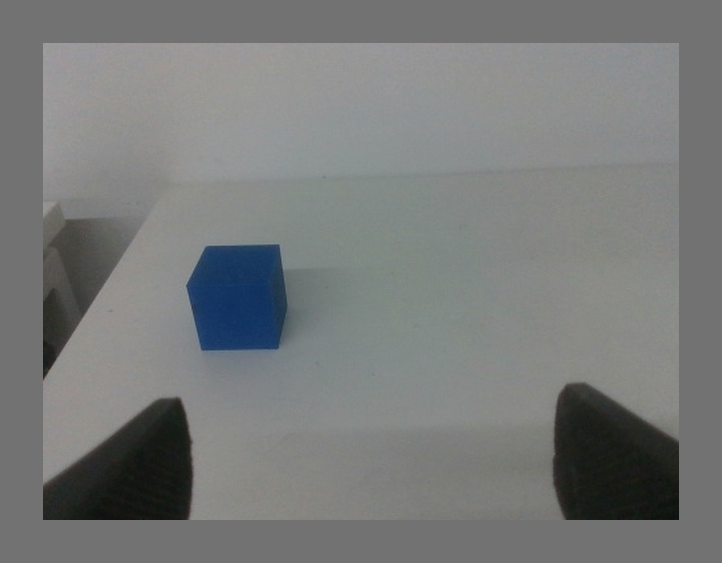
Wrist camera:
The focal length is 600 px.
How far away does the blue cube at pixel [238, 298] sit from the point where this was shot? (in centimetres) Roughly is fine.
~37 centimeters
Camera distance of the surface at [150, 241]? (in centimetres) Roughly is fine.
~54 centimeters
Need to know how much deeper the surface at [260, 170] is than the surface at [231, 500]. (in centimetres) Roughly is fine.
~33 centimeters
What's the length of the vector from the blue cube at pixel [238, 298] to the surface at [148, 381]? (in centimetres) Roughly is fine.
~8 centimeters
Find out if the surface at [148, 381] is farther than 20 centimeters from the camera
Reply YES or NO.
YES
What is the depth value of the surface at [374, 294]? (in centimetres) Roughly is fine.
~44 centimeters
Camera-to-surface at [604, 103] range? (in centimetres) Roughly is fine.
~59 centimeters
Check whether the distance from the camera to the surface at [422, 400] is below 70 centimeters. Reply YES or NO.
YES
